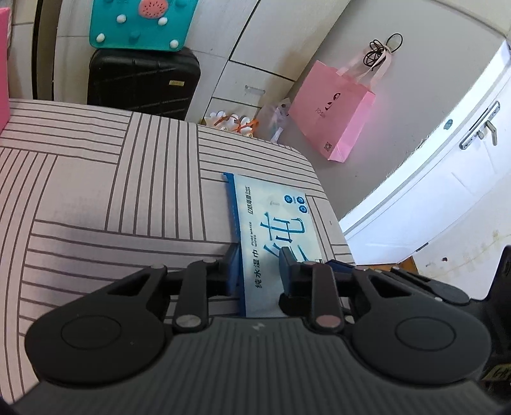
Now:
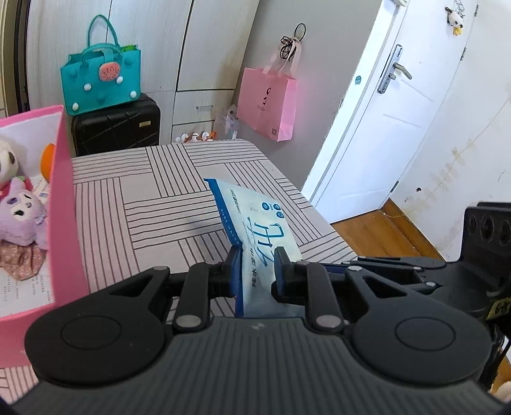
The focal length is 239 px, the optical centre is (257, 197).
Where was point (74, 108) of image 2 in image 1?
[99, 39]
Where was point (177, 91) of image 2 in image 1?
[230, 60]
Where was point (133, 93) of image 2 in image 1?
[175, 42]
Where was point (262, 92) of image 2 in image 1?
[328, 95]
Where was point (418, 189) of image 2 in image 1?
[445, 259]
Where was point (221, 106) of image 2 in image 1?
[273, 95]
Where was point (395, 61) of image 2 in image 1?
[489, 119]
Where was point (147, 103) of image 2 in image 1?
[188, 60]
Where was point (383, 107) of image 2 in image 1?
[455, 165]
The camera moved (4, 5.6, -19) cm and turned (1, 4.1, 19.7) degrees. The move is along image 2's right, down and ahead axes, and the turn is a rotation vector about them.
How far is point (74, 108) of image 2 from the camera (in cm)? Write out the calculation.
Match in image 1: (99, 39)
Lens distortion: too large to triangulate
Estimated depth ≈ 59.8 cm
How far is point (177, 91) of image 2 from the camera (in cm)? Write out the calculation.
Match in image 1: (230, 60)
Lens distortion: too large to triangulate
Estimated depth ≈ 101.2 cm
